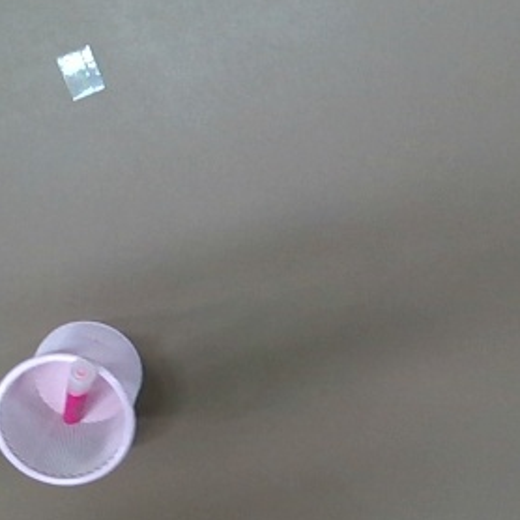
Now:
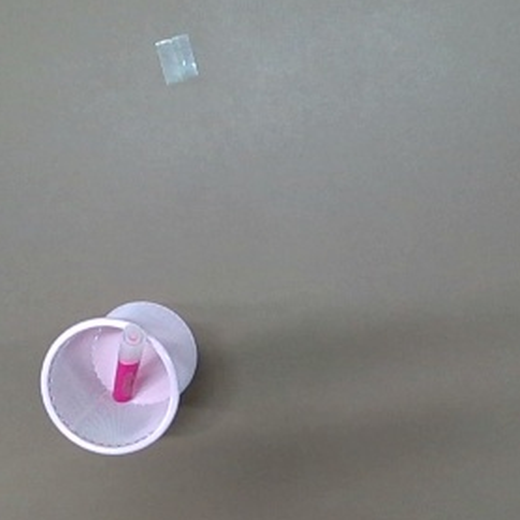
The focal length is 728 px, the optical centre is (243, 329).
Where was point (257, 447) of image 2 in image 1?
[213, 447]
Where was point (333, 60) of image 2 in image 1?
[241, 59]
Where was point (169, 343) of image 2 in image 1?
[114, 364]
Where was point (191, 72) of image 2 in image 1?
[97, 84]
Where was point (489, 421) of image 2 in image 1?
[430, 391]
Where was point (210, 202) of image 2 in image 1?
[135, 215]
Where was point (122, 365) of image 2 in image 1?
[72, 397]
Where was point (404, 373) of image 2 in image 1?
[346, 356]
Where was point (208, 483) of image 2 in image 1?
[169, 488]
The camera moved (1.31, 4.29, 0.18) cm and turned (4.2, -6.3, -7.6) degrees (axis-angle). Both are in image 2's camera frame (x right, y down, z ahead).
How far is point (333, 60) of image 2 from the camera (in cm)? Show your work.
Same point in image 1: (241, 59)
Lens distortion: small
With the camera's turn undone = (241, 59) rotated by (-4.2, 6.3, 7.6) degrees = (352, 123)
Disparity in y = 123 - 60 = 63 px
Pixels from centre = 123 - 329 = -206 px
Depth = (focal length * move down - pixels from centre * move ahead) / disparity = (728 * 4.29 - (-206) * 0.18) / 63 = (3123.12 - (-37.08)) / 63 = 3160.2 / 63 = 50.2 cm
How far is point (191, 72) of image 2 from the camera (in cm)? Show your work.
Same point in image 1: (97, 84)
Lens distortion: small
With the camera's turn undone = (97, 84) rotated by (-4.2, 6.3, 7.6) degrees = (210, 134)
Disparity in y = 134 - 72 = 62 px
Pixels from centre = 134 - 329 = -195 px
Depth = (focal length * move down - pixels from centre * move ahead) / disparity = (728 * 4.29 - (-195) * 0.18) / 62 = (3123.12 - (-35.1)) / 62 = 3158.22 / 62 = 50.9 cm
